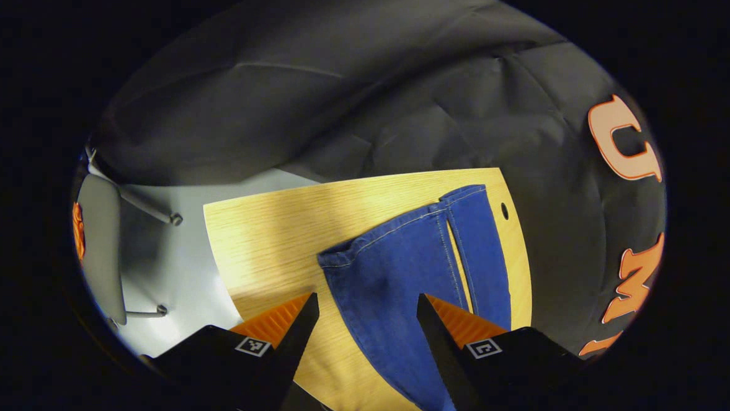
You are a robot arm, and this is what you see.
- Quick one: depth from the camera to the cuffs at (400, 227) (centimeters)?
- 20.8 cm.
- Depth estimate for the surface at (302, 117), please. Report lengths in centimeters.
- 52.0 cm.
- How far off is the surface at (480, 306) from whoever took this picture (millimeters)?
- 264 mm.
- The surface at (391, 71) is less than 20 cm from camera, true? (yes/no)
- No.
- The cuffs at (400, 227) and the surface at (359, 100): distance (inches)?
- 20.1 in.
